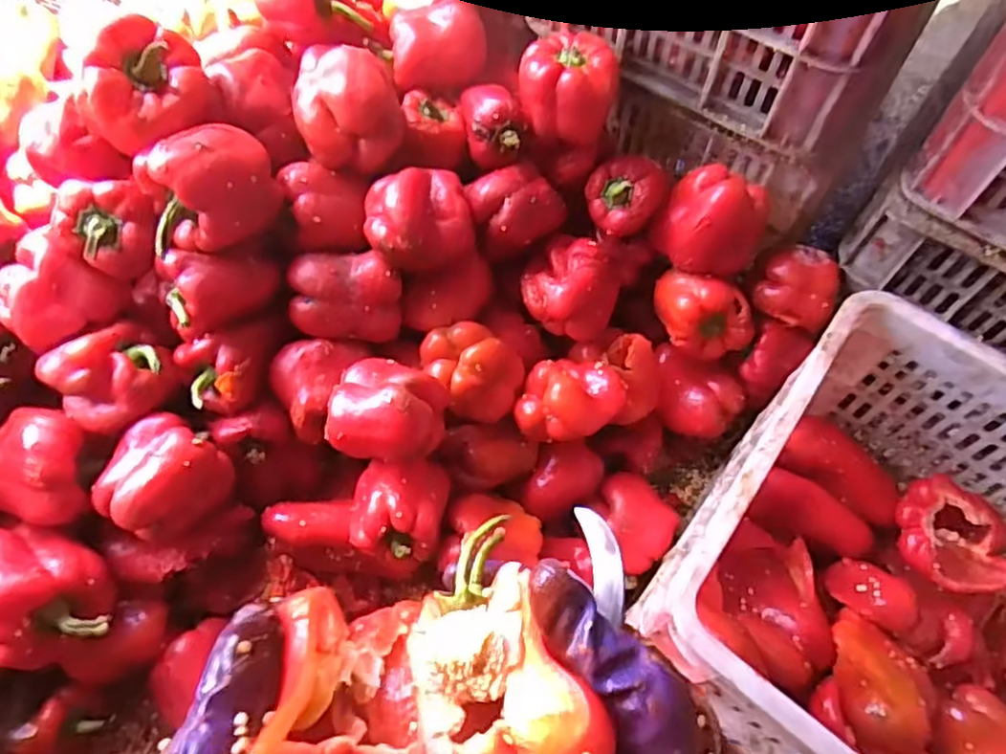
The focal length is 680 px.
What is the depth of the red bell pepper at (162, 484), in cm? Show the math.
Opposite edges: (204, 433), (139, 538)
Actual size ≈ 11.1 cm
Apparent size = √((204 - 139)² + (538 - 433)²) = 123 px
Distance = focal length × actual size / apparent size = 680 × 11.1 / 123 = 61.4 cm
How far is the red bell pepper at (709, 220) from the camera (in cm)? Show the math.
Opposite edges: (735, 172), (682, 271)
Actual size ≈ 11.3 cm
Apparent size = √((735 - 682)² + (271 - 172)²) = 112 px
Distance = focal length × actual size / apparent size = 680 × 11.3 / 112 = 68.6 cm
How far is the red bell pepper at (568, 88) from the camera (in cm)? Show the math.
Opposite edges: (568, 31), (568, 145)
Actual size ≈ 11.1 cm
Apparent size = 145 - 31 = 114 px
Distance = focal length × actual size / apparent size = 680 × 11.1 / 114 = 66.2 cm
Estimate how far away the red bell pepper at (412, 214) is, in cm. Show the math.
Opposite edges: (363, 225), (474, 225)
Actual size ≈ 10.4 cm
Apparent size = 474 - 363 = 111 px
Distance = focal length × actual size / apparent size = 680 × 10.4 / 111 = 63.7 cm
